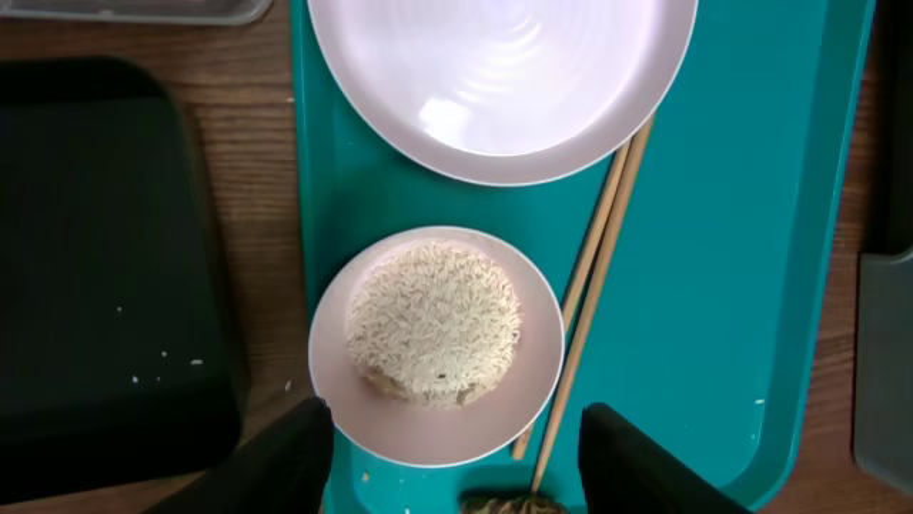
Compute the lateral displacement of the large white plate @ (505, 87) from the center of the fingertips.
A. left: 2.5 centimetres
B. right: 2.5 centimetres
B.

How far in front of the end effector tip, along its axis, is the large white plate @ (505, 87)?
A. 11.7 centimetres
B. 27.9 centimetres
C. 18.0 centimetres
C.

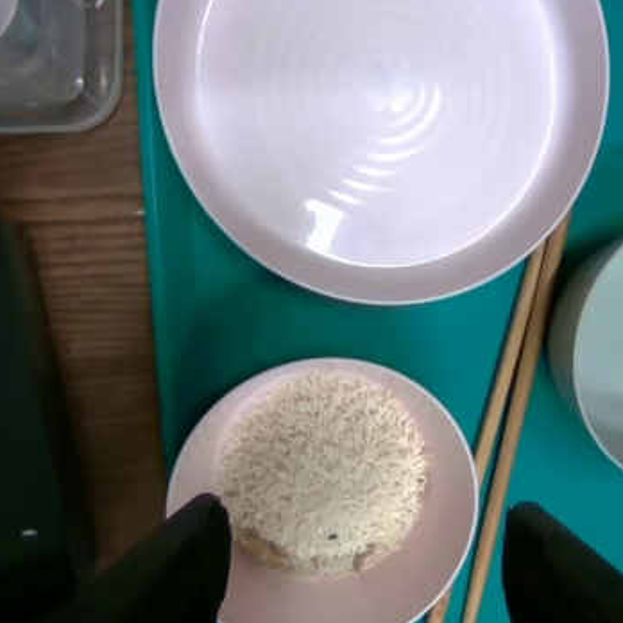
Compute the lateral displacement of the large white plate @ (385, 120) from the center of the fingertips.
right: 0.8 centimetres

How far in front of the end effector tip, along its axis, is the large white plate @ (385, 120)?
A. 19.2 centimetres
B. 65.0 centimetres
C. 35.3 centimetres
A.

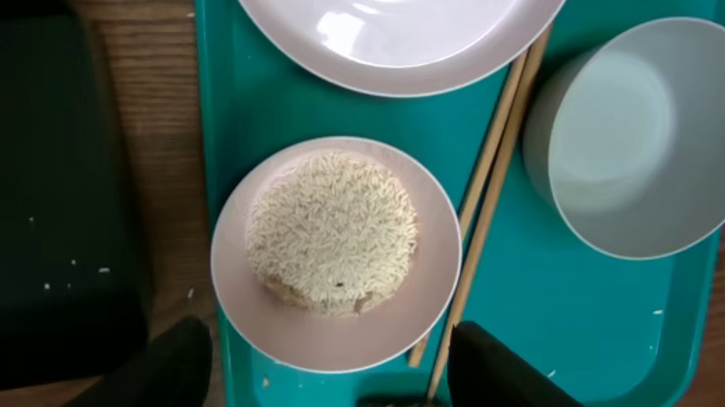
Compute the lateral displacement of the large white plate @ (403, 10) from the center of the fingertips.
A. left: 3.7 centimetres
B. right: 3.7 centimetres
B.

How far in front of the end effector tip, along its axis, is the large white plate @ (403, 10)?
A. 31.0 centimetres
B. 5.9 centimetres
C. 17.8 centimetres
D. 10.2 centimetres
C.

